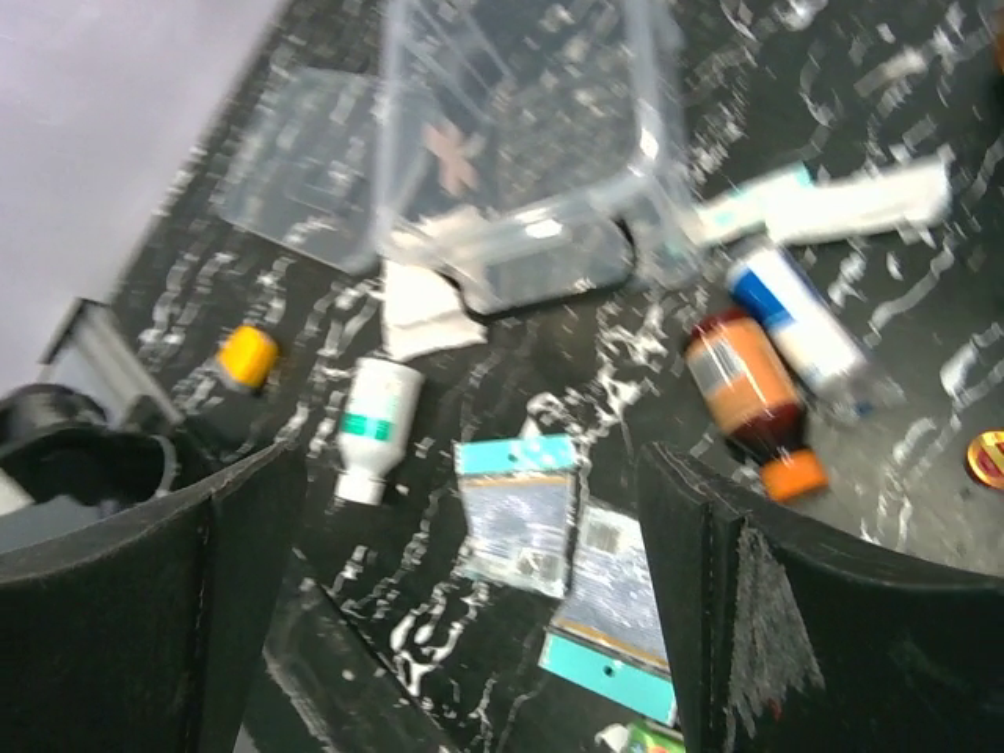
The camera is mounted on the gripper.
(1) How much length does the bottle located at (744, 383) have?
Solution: 10cm
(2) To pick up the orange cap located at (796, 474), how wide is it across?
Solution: 3cm
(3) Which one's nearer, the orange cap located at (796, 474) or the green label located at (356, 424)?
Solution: the orange cap
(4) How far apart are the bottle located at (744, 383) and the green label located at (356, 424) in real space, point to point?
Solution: 25cm
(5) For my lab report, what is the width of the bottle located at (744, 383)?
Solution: 4cm
